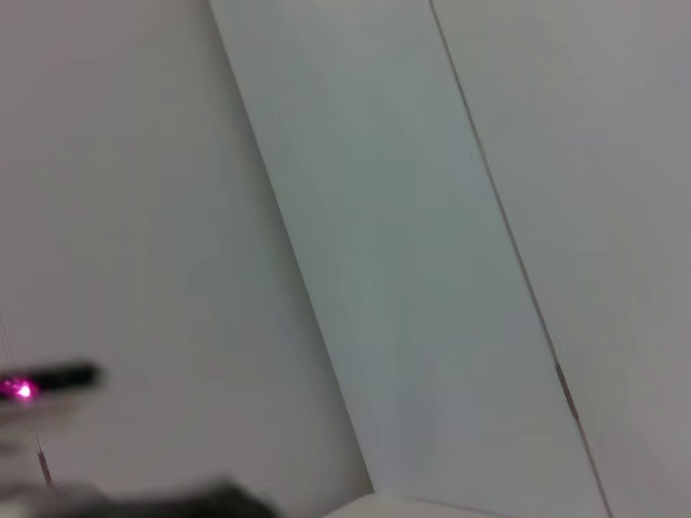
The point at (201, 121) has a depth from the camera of 0.844 m.
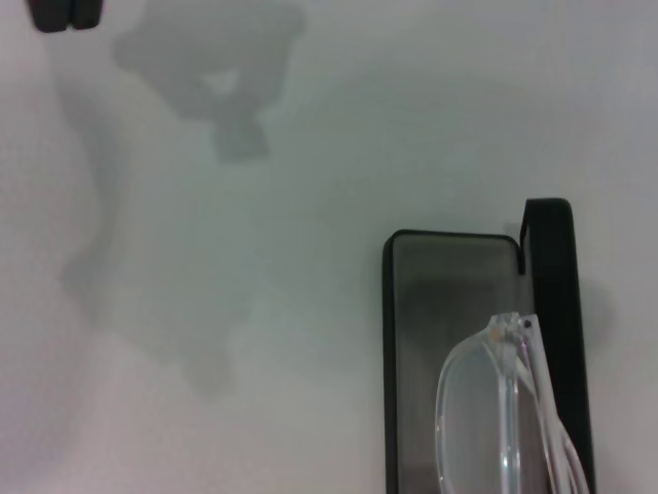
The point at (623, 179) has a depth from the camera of 0.347 m.
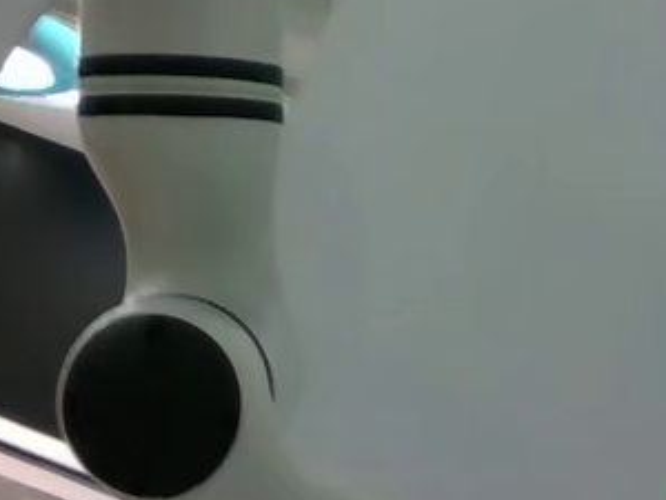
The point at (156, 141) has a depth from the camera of 0.423 m.
